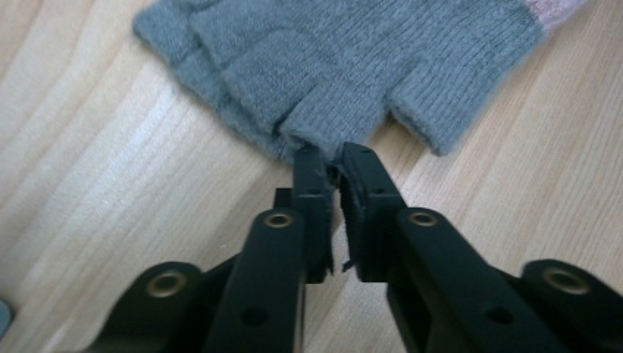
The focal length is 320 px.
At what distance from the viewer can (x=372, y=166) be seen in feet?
0.29

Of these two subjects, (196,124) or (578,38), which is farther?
(578,38)

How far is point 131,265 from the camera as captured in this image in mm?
102

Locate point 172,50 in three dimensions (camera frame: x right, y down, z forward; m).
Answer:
(-0.048, -0.044, 0.110)

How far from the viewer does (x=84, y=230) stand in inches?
4.01

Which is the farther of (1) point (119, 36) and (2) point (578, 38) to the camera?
(2) point (578, 38)

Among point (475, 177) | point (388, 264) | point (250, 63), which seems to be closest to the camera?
point (388, 264)

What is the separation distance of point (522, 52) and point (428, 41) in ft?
0.12

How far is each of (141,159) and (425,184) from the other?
0.10 metres

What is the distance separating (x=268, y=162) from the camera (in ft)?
0.36

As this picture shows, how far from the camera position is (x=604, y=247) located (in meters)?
0.13

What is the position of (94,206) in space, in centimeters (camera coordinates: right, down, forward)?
(-7.1, 1.0, 10.4)

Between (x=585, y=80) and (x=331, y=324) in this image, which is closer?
(x=331, y=324)

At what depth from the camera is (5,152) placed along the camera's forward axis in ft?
0.34

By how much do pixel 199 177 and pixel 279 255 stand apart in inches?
2.37

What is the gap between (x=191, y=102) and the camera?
0.12m

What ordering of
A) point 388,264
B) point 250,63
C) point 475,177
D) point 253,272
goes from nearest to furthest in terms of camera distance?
point 253,272 → point 388,264 → point 250,63 → point 475,177

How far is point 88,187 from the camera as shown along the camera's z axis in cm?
10.4

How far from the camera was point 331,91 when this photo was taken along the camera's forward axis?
0.11m

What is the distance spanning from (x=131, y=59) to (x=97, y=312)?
8.6 cm

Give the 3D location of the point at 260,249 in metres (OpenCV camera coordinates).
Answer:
(-0.010, 0.014, 0.063)

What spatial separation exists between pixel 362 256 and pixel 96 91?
0.11 meters

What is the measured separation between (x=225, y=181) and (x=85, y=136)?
0.162ft
